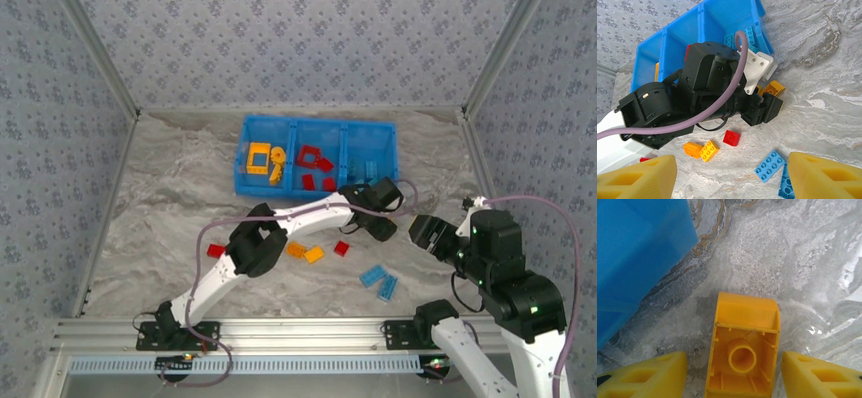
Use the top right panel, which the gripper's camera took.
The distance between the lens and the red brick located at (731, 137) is 39.3 cm.
